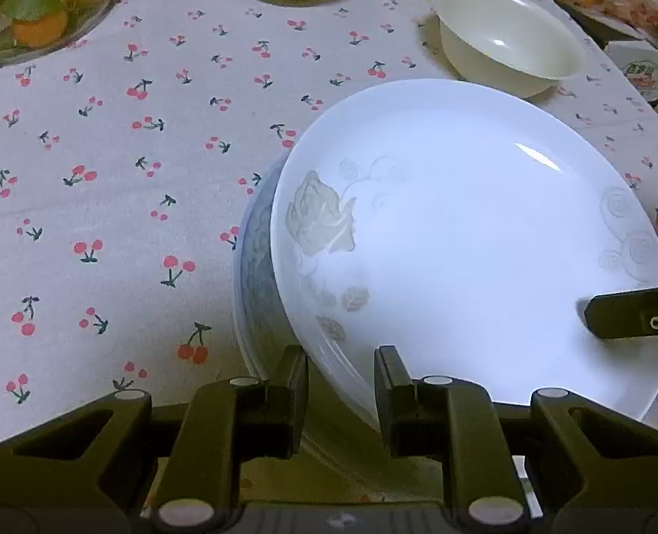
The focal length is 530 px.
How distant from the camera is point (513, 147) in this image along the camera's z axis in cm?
22.7

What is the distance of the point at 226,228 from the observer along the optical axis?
0.241 meters

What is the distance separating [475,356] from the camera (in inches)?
7.49

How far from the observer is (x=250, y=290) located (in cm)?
17.2

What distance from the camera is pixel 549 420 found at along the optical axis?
0.082 m

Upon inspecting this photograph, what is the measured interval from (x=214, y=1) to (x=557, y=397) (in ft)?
1.151

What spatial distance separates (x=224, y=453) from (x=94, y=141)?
0.227 meters

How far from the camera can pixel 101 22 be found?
11.85 inches

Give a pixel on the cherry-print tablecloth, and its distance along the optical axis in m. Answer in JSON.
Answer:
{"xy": [62, 195], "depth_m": 0.233}

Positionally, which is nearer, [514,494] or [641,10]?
[514,494]

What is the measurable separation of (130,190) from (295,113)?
0.347 feet

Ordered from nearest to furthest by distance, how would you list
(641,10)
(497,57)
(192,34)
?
(192,34) < (497,57) < (641,10)

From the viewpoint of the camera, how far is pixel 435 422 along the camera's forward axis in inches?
3.83

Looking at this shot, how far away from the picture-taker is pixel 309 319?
16.5 cm

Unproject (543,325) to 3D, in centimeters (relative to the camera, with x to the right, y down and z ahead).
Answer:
(8.7, 2.5, 20.0)

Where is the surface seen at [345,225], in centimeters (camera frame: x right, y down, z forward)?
(0.6, -1.6, 20.1)

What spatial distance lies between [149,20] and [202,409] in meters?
0.308

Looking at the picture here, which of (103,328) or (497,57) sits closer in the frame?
(103,328)
